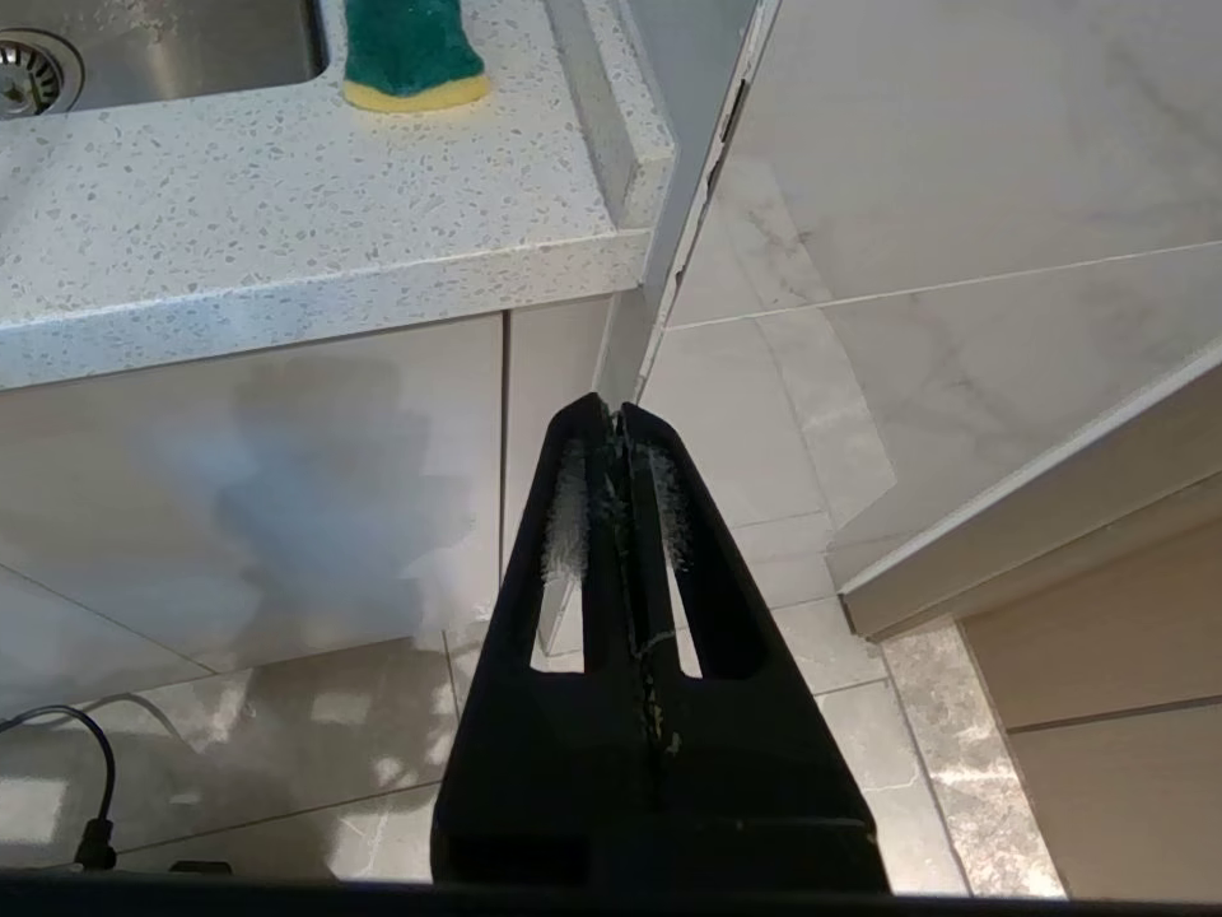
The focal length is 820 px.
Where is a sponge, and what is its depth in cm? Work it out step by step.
Position in the image: (414, 68)
Edge pixels: (348, 56), (479, 56)
Apparent size = 479 - 348 = 131 px
Actual size ≈ 5.0 cm
Distance from the camera = focal length · actual size / apparent size = 820 · 5.0 / 131 = 31.3 cm
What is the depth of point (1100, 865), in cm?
84.9
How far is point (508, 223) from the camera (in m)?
0.304
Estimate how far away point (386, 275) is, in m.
0.297
